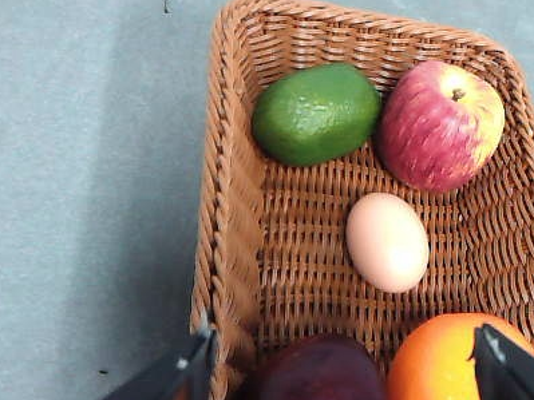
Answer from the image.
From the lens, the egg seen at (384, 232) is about 32 cm away.
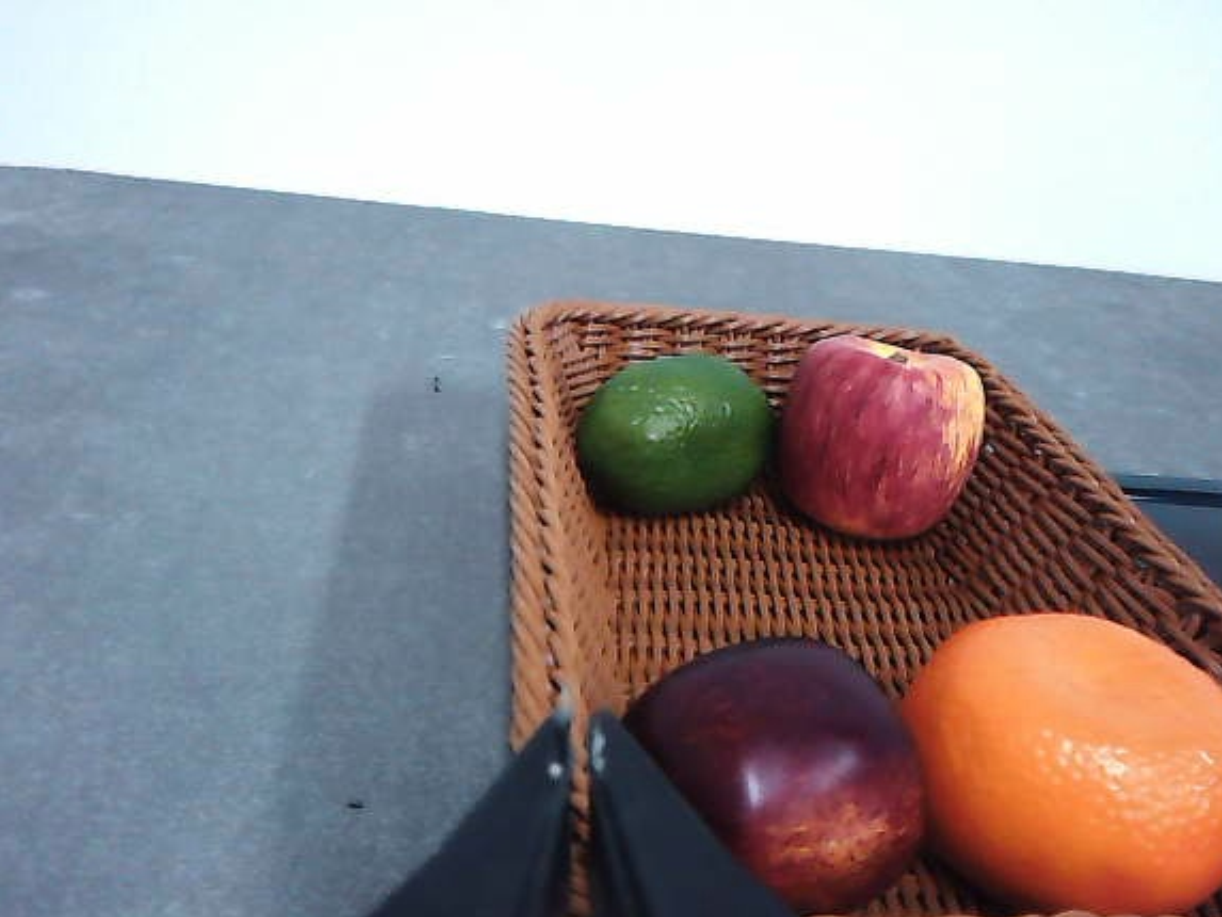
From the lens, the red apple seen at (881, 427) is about 33 cm away.
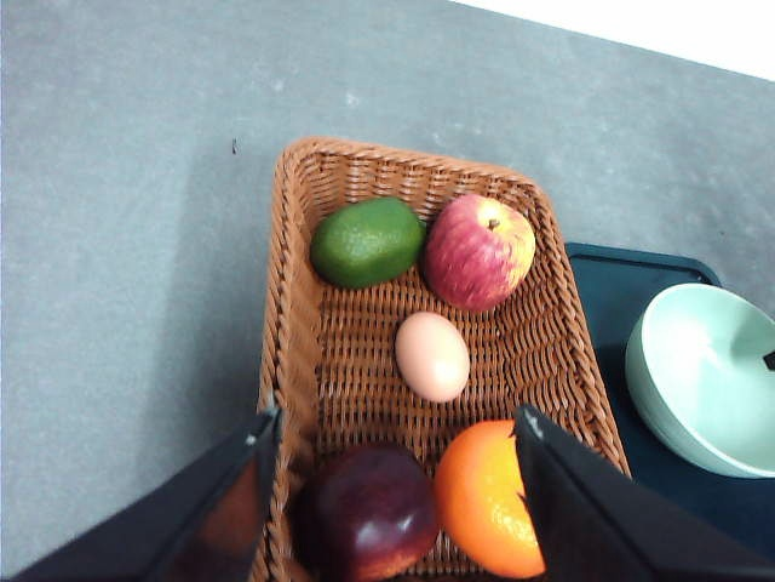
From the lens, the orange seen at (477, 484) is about 27 cm away.
